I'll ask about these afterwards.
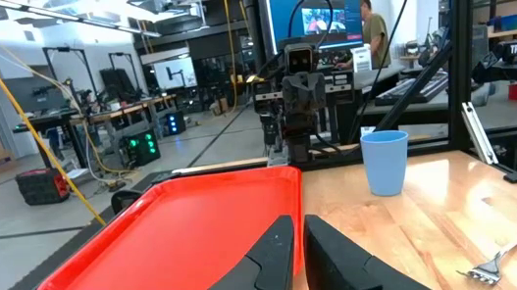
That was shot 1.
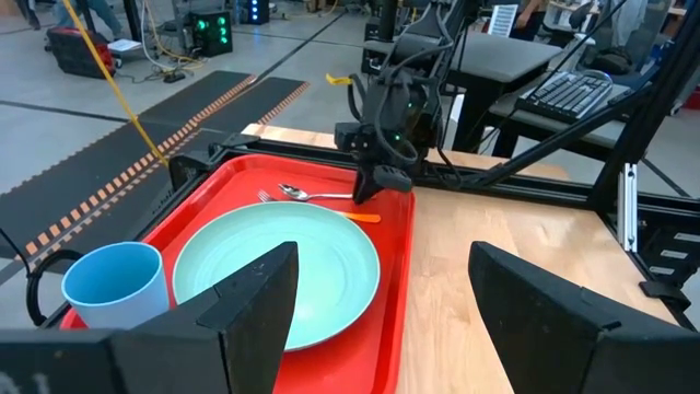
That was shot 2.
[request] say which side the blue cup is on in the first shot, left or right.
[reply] right
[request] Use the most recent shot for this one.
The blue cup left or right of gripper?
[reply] left
